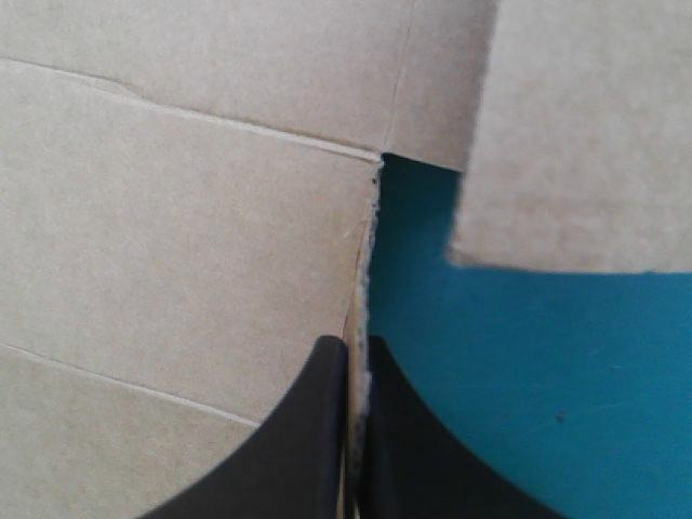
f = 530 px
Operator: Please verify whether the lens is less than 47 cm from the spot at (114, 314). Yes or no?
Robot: Yes
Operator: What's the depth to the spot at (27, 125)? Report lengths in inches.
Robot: 7.1 in
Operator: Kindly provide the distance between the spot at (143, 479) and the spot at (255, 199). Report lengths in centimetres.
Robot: 14.2 cm
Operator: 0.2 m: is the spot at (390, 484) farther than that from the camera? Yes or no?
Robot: No
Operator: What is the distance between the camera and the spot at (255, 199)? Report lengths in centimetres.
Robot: 17.5 cm
